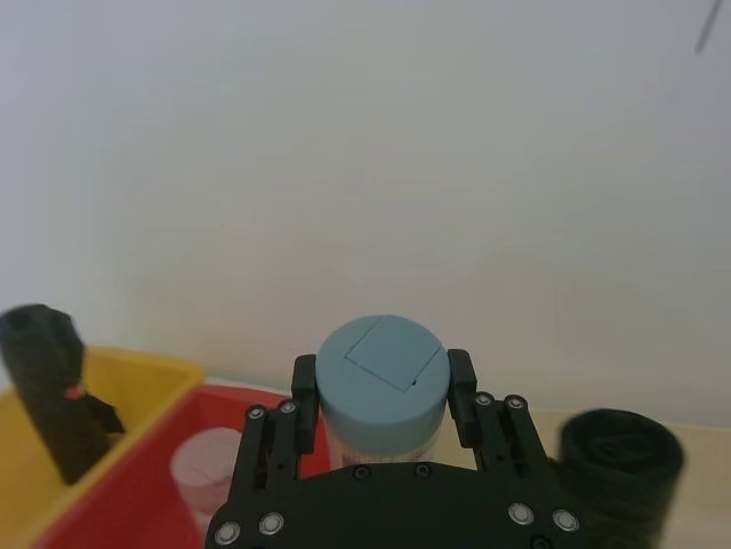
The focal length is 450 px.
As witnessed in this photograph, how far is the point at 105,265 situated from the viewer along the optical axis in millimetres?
515

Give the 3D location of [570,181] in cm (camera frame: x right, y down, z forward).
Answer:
(14.5, -6.5, 31.1)

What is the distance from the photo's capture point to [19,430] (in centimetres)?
41.9

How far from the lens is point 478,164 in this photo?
0.326 m

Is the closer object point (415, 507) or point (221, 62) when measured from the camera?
point (415, 507)

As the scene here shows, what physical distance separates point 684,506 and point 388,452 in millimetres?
278

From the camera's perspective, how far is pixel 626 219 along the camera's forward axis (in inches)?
12.21

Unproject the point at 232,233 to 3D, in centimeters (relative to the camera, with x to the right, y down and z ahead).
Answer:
(-12.3, -3.9, 42.8)

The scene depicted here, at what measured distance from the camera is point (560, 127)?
297 millimetres

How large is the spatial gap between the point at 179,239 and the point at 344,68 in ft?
0.800

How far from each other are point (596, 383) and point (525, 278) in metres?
0.114

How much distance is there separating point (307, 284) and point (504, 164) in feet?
0.681

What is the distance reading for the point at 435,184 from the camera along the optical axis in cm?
34.4

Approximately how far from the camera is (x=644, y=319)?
0.339 meters

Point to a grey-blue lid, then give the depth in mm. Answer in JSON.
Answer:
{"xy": [379, 383], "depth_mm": 153}

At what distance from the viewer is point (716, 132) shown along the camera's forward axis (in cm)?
27.2

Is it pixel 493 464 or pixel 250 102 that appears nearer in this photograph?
pixel 493 464

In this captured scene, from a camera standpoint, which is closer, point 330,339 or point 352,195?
point 330,339
